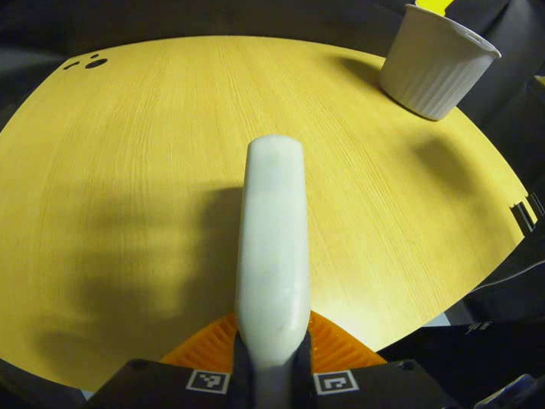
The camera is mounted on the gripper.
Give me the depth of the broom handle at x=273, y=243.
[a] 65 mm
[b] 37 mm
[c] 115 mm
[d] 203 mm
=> c
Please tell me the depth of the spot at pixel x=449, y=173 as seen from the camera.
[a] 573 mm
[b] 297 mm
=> b
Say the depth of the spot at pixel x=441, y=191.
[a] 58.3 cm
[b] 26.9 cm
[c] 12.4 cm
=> b
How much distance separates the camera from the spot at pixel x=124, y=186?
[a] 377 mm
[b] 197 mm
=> b
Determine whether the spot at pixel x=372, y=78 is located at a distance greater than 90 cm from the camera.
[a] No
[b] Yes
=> a
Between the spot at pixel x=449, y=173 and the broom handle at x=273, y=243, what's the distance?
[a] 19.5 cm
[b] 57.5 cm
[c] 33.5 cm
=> c
